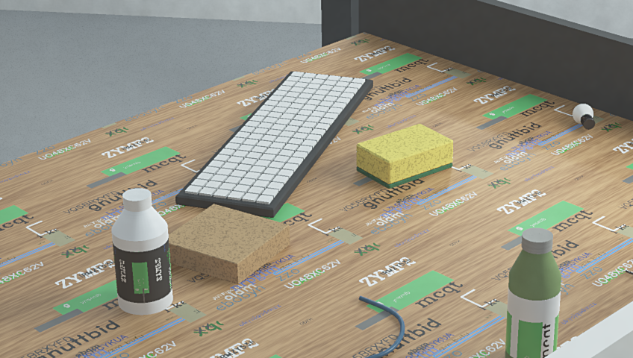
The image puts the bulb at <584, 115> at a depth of 194 cm.
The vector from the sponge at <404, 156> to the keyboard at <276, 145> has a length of 19 cm.
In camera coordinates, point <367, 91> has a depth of 207 cm.
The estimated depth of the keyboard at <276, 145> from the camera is 188 cm.
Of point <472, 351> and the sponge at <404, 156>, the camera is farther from the sponge at <404, 156>.
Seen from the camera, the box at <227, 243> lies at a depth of 161 cm.
